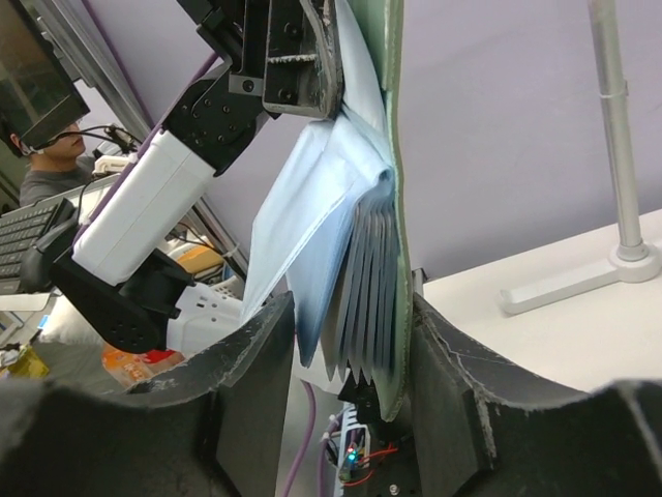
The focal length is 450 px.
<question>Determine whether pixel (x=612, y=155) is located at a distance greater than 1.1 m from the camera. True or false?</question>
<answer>false</answer>
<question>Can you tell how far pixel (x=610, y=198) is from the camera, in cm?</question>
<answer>68.1 cm</answer>
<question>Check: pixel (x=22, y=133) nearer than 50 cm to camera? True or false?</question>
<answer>false</answer>
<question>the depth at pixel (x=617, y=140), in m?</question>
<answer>0.475 m</answer>
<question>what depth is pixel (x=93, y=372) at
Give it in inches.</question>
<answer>114.6 in</answer>
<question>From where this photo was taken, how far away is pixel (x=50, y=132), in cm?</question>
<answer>65.0 cm</answer>
